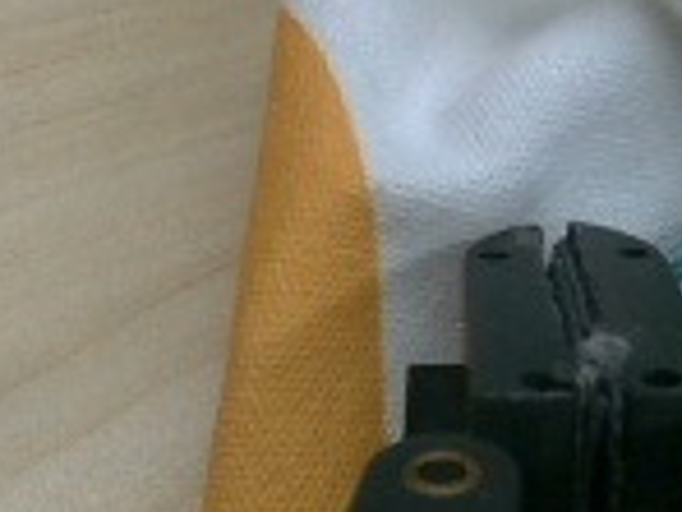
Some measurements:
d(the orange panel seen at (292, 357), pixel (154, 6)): 3.1 in
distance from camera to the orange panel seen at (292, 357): 4.0 in
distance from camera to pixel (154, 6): 6.2 in
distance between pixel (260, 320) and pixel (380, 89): 1.2 in
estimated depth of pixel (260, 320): 4.1 in
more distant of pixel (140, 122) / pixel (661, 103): pixel (140, 122)
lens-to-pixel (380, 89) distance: 4.4 in
